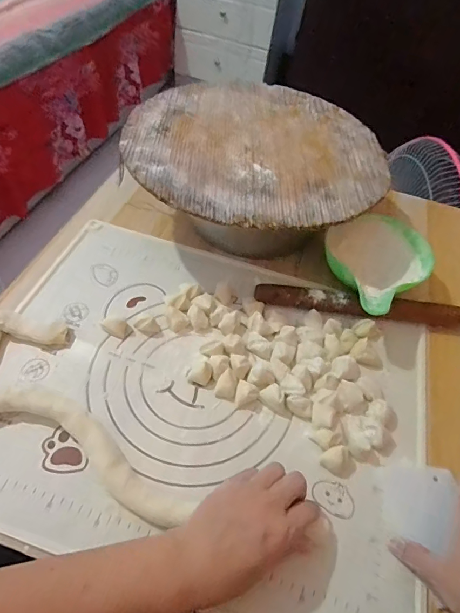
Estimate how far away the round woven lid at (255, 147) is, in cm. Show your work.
Edge pixels: (120, 156), (386, 156)
Actual size ~ 36.8 cm
Size in pixels = 386 - 120 = 266 px
Focal length ~ 410 px
Depth = focal length * actual size / size in pixels = 410 * 36.8 / 266 = 56.7 cm
